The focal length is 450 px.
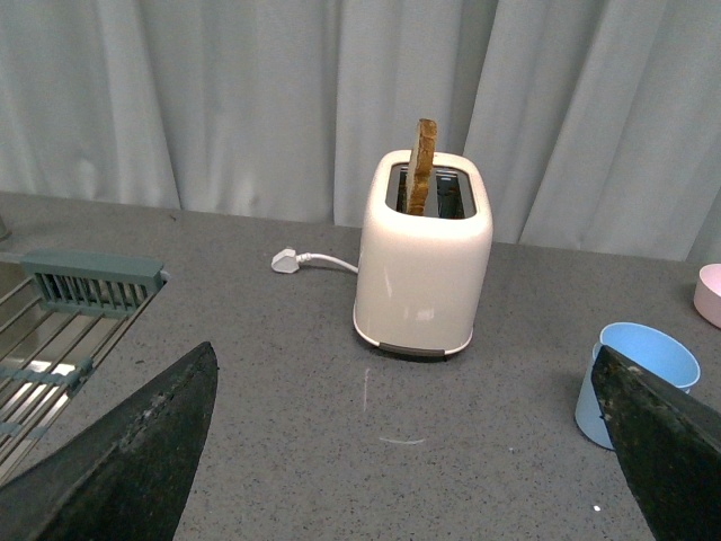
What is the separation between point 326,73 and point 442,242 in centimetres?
36.8

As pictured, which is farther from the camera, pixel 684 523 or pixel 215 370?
pixel 215 370

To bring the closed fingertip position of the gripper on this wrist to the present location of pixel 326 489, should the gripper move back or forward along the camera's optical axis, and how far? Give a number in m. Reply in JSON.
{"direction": "forward", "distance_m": 0.266}

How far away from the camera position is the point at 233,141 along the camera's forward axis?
2.353ft

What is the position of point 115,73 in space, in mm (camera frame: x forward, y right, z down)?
(662, -363, -302)

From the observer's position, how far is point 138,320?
0.539 meters

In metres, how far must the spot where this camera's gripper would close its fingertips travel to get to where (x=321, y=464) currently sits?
0.322

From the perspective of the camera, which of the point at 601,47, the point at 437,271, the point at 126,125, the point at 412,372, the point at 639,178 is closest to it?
the point at 437,271

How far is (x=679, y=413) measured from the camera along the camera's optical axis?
7.6cm

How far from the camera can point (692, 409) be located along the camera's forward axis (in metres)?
0.077

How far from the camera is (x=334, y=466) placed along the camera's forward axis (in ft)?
1.268

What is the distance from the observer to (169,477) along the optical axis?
8.0cm

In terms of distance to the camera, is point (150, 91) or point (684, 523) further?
point (150, 91)

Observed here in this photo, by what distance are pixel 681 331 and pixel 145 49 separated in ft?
2.674

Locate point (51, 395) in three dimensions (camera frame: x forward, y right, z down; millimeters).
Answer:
(499, -346, 132)

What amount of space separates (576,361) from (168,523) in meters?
0.516

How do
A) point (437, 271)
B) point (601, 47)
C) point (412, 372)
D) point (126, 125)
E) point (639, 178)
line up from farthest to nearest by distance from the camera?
point (126, 125), point (639, 178), point (601, 47), point (412, 372), point (437, 271)

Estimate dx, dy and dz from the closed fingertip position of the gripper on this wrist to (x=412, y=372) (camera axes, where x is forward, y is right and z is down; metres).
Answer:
(0.381, 0.046, 0.084)

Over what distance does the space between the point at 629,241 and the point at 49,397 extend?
82.7cm

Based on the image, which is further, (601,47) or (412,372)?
(601,47)

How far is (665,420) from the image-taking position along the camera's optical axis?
0.256 ft

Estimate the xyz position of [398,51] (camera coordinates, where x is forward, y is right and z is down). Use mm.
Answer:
(603, 52, -304)

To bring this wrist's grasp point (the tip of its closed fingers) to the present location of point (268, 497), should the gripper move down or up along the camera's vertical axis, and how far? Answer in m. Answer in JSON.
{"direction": "down", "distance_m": 0.159}

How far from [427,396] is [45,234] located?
0.642 m

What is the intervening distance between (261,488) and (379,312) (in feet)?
0.651

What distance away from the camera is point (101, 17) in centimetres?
61.8

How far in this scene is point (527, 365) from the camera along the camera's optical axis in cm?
50.0
